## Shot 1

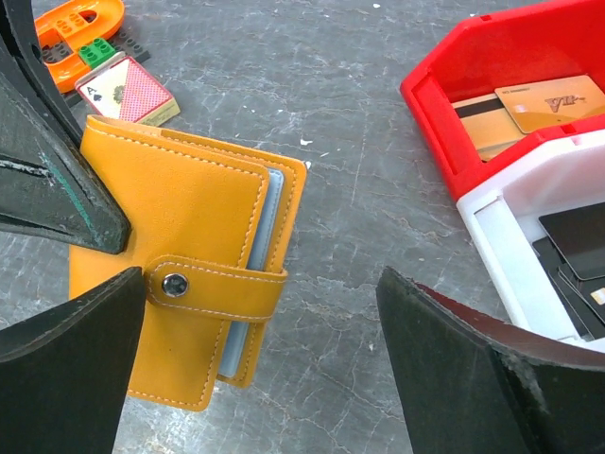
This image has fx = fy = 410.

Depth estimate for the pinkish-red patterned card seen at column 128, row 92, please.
About 38.6 cm.
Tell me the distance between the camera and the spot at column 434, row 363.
About 10.2 cm.
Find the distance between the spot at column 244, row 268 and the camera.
About 15.3 cm.
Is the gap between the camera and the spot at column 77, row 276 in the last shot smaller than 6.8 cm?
No.
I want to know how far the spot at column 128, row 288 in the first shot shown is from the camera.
About 12.2 cm.
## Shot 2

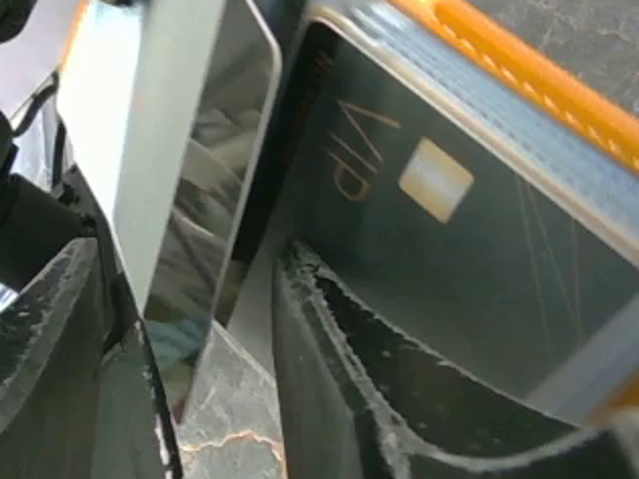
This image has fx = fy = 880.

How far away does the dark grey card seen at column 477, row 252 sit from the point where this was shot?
About 12.0 cm.
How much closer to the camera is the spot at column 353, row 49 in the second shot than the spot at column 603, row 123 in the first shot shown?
14.0 cm.
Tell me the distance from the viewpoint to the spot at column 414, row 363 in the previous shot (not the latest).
About 11.5 cm.
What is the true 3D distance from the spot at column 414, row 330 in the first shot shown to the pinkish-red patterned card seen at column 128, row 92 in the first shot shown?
About 37.4 cm.
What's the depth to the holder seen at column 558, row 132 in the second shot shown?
About 10.9 cm.
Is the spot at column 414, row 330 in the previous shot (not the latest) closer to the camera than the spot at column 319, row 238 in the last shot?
Yes.
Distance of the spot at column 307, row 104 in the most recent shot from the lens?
About 13.0 cm.
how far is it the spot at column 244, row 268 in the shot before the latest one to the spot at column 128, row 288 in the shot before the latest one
About 4.5 cm.
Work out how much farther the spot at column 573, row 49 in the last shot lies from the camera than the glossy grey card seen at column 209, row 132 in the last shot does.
About 23.2 cm.
